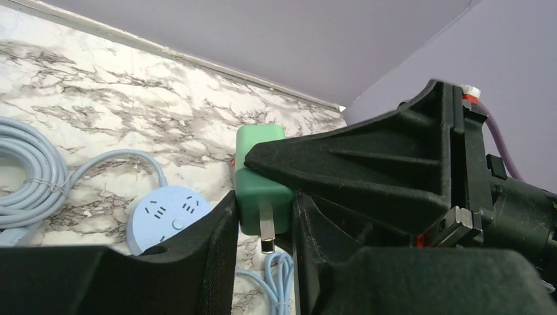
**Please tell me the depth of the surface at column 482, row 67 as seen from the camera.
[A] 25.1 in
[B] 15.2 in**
[A] 25.1 in

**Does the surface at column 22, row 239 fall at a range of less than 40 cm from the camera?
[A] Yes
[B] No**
[A] Yes

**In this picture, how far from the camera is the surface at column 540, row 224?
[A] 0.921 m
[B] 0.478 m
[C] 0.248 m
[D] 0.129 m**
[D] 0.129 m

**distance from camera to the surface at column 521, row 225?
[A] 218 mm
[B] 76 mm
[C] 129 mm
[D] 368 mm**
[C] 129 mm

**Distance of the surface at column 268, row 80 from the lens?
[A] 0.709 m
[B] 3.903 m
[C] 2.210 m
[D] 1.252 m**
[A] 0.709 m

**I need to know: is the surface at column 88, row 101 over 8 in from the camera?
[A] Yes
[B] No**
[A] Yes

